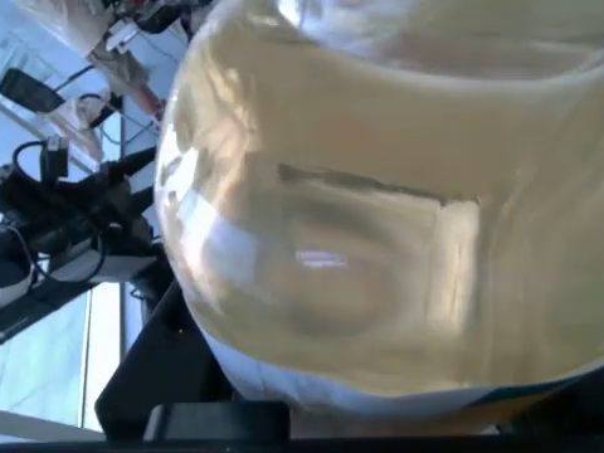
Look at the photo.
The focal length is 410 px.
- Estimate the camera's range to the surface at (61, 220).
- 54.3 centimeters
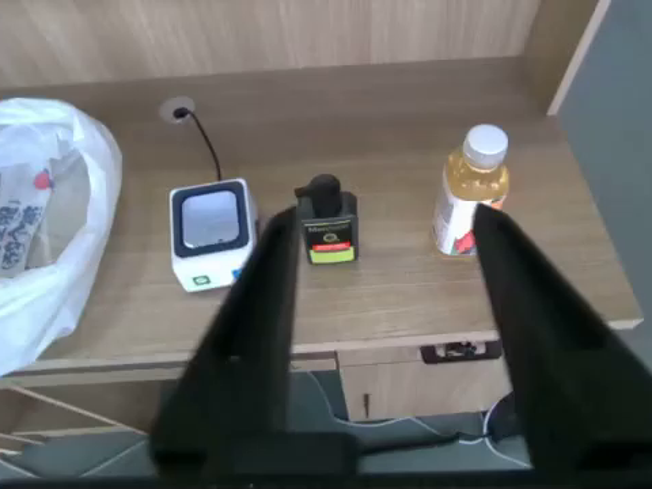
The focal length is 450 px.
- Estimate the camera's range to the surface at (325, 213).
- 46.9 centimeters
